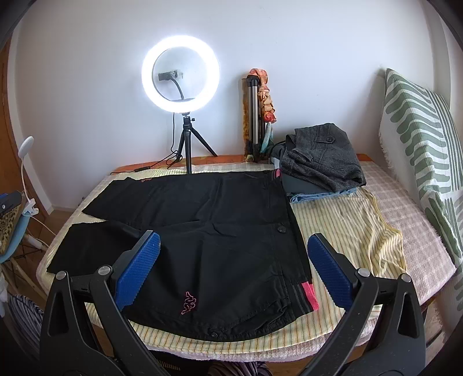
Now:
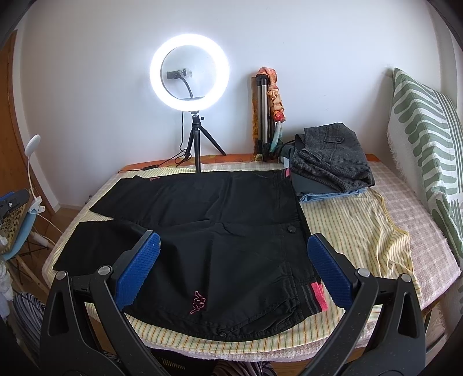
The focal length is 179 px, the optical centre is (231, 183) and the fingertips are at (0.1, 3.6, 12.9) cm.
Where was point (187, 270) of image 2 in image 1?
[178, 270]
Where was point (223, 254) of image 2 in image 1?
[213, 255]
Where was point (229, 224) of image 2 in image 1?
[219, 224]
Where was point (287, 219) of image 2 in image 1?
[278, 219]
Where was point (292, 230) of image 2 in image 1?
[282, 230]
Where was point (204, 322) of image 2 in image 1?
[195, 322]
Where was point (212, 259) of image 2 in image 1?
[202, 259]
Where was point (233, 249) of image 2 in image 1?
[224, 249]
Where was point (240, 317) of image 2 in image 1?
[231, 317]
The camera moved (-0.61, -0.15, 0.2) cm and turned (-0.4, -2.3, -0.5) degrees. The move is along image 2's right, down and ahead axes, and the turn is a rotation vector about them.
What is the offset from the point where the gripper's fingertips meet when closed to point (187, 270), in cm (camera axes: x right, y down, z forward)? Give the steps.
Same point in image 1: (178, 270)
Lens distortion: too large to triangulate
Estimated depth ≈ 27.6 cm
Right of the camera ≈ -7.6 cm
Down from the camera ≈ 15.0 cm
Offset = (right, down, depth) − fingertips = (-7.6, 15.0, 27.6) − (0.1, 3.6, 12.9) = (-7.7, 11.4, 14.7) cm
Would closing now pinch that exact spot? no
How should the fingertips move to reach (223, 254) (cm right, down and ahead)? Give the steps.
Same point in image 1: (213, 255)
Lens distortion: small
Without the rotation = (213, 255) rotated by (0.4, 2.3, 0.5) degrees = (220, 253)
Shift in x = 220 − 223 = -3 px, too small to triangulate
Estimated depth ≈ 30.2 cm
Right of the camera ≈ -1.6 cm
Down from the camera ≈ 12.8 cm
Offset = (right, down, depth) − fingertips = (-1.6, 12.8, 30.2) − (0.1, 3.6, 12.9) = (-1.7, 9.2, 17.3) cm
Would closing now pinch that exact spot? no
